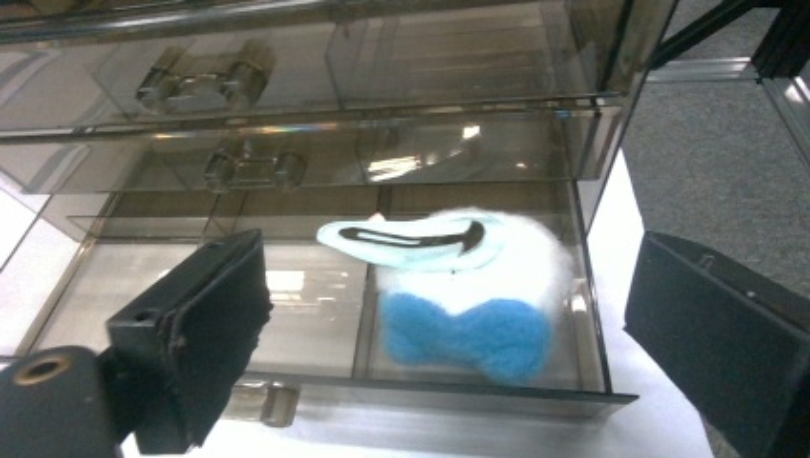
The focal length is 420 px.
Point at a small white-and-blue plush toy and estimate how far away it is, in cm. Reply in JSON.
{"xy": [474, 262], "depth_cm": 12.6}
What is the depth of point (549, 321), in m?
0.121
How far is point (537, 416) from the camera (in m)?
0.133
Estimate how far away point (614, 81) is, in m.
0.112
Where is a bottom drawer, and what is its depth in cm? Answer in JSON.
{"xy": [321, 359], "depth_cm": 15.4}
